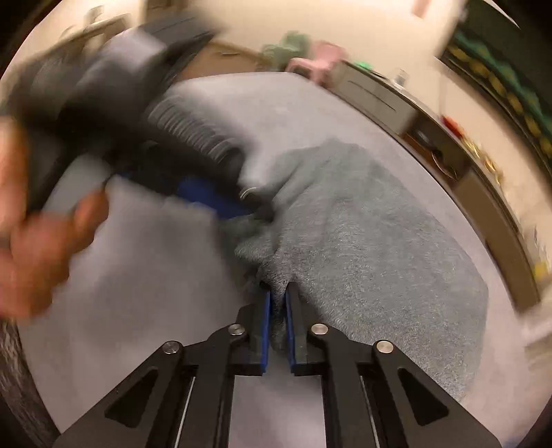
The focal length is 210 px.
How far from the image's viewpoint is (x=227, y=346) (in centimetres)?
6.7

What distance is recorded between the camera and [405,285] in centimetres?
16.5

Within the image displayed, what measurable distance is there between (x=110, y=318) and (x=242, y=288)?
0.351 feet

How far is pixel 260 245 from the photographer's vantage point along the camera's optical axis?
5.74 inches

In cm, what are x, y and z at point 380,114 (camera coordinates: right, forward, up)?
(64.0, 106.2, 73.3)

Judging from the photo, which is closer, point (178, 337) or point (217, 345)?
point (217, 345)

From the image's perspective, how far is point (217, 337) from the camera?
2.86 inches

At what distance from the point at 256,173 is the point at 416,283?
0.194 m

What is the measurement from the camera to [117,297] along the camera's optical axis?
12.1 centimetres

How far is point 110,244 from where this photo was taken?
13.9cm

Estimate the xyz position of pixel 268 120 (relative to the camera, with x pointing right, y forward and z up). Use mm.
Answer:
(-13, 275, 160)

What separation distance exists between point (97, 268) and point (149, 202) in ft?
0.251

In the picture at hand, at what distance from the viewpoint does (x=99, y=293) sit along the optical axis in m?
0.117

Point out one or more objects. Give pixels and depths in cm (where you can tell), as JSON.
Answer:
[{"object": "table", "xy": [155, 275], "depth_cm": 13.8}, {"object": "pink chair", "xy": [321, 61]}]

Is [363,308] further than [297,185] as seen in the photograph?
No

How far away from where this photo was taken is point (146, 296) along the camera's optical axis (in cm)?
12.8

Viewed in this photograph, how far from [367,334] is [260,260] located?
9.4cm

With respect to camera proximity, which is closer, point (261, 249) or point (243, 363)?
point (243, 363)
